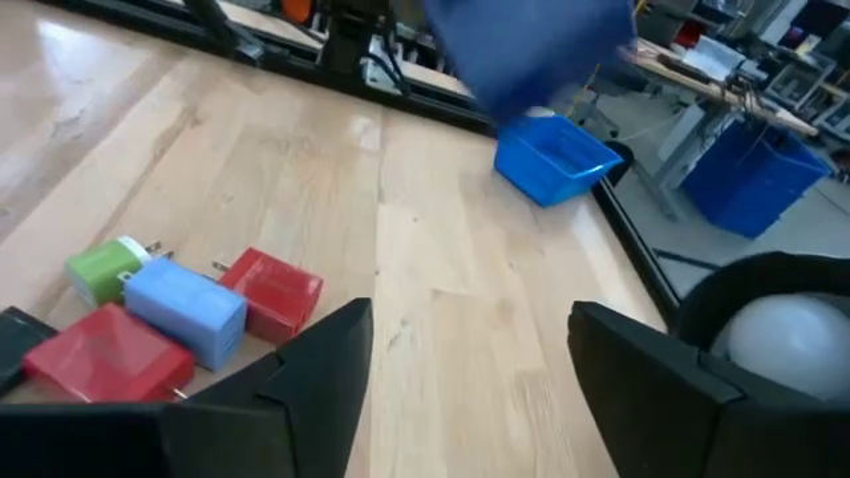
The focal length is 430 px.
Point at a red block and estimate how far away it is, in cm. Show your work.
Position in the image: (279, 287)
Opposite edges: (222, 277), (308, 315)
Apparent size = sqrt((308 - 222)^2 + (315 - 277)^2) = 94 px
Actual size ≈ 5.8 cm
Distance = focal length * actual size / apparent size = 430 * 5.8 / 94 = 26.5 cm
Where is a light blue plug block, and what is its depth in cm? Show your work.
Position in the image: (181, 303)
Opposite edges: (141, 270), (239, 344)
Apparent size = sqrt((239 - 141)^2 + (344 - 270)^2) = 123 px
Actual size ≈ 6.6 cm
Distance = focal length * actual size / apparent size = 430 * 6.6 / 123 = 23.1 cm
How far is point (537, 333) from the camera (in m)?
0.360
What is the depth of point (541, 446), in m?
0.285
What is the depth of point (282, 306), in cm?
26.5
